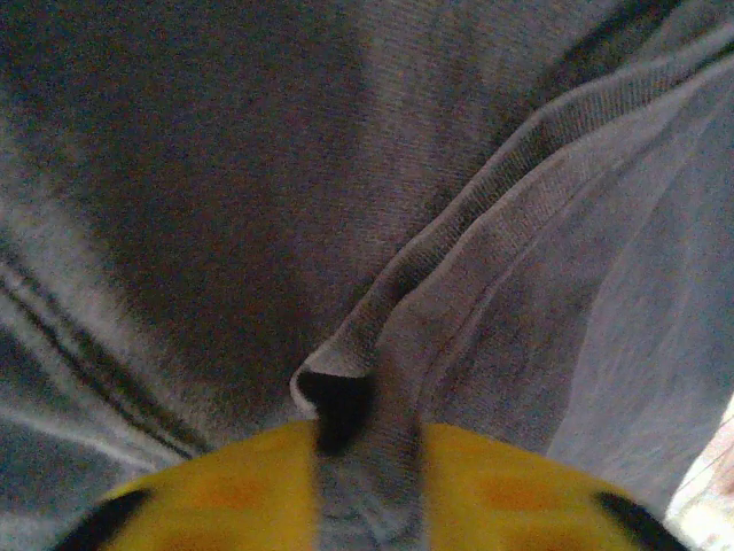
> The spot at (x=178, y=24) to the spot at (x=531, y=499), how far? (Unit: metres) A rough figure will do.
0.09 m
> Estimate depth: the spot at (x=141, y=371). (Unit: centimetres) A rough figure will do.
9 cm
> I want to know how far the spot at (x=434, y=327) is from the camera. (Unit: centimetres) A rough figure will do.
11 cm
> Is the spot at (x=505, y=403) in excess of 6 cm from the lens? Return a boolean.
true
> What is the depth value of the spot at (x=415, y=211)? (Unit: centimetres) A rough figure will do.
10 cm
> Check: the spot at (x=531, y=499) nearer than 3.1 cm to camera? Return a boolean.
false
